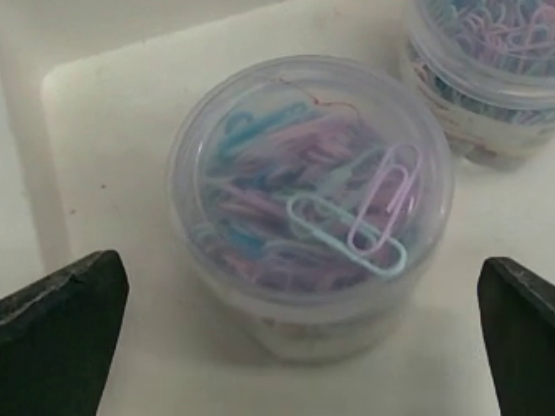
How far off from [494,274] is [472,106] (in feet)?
0.15

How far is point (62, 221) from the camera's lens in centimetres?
18.7

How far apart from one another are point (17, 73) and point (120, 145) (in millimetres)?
35

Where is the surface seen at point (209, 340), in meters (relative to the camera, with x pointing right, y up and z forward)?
(-0.018, -0.035, 0.175)

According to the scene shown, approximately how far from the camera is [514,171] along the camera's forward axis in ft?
0.62

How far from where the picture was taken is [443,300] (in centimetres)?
17.5

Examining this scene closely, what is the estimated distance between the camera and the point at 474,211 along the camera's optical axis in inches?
7.27

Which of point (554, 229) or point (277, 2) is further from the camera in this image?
point (277, 2)

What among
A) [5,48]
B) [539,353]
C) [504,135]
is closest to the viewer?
[539,353]

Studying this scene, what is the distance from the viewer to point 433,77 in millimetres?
159

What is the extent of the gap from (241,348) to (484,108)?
0.288ft

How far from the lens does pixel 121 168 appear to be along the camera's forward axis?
0.649 ft

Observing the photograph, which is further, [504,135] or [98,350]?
[504,135]

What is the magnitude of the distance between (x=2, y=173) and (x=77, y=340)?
0.203ft

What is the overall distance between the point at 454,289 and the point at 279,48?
9.6cm

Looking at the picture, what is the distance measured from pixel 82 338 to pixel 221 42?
0.388 ft

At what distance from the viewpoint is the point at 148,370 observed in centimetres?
17.3

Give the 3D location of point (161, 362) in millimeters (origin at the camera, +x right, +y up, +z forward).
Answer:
(-30, -40, 173)

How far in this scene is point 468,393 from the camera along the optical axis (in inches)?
6.48

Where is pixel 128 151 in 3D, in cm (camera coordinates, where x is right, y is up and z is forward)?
(-4.5, 1.7, 20.0)

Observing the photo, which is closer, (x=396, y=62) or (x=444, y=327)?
(x=444, y=327)

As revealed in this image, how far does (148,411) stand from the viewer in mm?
168

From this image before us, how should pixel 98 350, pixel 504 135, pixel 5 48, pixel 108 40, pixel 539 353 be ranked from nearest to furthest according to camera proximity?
1. pixel 539 353
2. pixel 98 350
3. pixel 504 135
4. pixel 5 48
5. pixel 108 40
